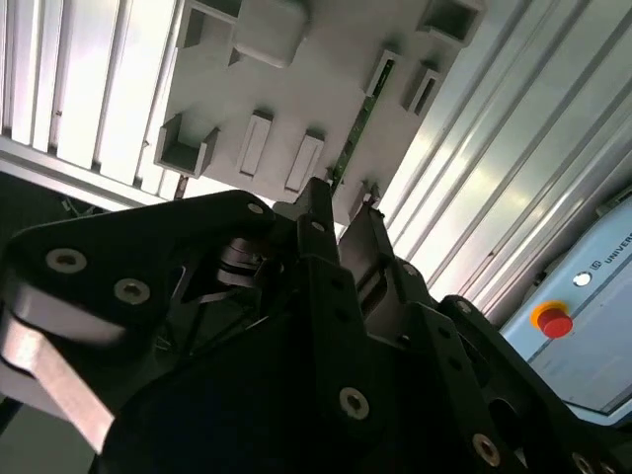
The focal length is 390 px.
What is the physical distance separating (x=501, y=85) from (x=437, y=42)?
0.224 ft

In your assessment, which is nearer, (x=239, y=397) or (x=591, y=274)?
(x=239, y=397)

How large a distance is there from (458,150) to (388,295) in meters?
0.280

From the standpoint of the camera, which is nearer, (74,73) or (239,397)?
(239,397)

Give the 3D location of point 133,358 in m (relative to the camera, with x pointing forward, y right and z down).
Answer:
(0.068, -0.032, 0.022)

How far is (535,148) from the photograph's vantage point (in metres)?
0.352

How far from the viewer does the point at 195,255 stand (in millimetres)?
93

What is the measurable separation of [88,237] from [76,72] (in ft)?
1.059

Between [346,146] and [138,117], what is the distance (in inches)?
7.26

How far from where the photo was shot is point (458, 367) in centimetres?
8.2

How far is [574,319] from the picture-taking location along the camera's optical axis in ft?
1.337

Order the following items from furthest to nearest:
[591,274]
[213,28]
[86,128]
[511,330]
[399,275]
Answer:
[511,330]
[591,274]
[86,128]
[213,28]
[399,275]

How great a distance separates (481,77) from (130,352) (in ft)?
1.121

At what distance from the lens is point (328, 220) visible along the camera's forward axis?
123 mm

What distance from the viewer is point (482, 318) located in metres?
0.117

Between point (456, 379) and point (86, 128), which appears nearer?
point (456, 379)

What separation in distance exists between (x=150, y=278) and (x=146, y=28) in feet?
1.005

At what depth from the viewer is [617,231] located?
351 millimetres

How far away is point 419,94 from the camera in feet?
0.987

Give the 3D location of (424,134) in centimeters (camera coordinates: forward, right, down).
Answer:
(34.7, 9.8, -8.9)

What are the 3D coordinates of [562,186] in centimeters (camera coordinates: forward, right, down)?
(37.0, 23.7, -4.7)

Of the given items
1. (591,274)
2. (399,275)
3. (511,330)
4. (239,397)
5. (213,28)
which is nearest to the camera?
(239,397)

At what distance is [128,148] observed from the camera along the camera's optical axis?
357mm
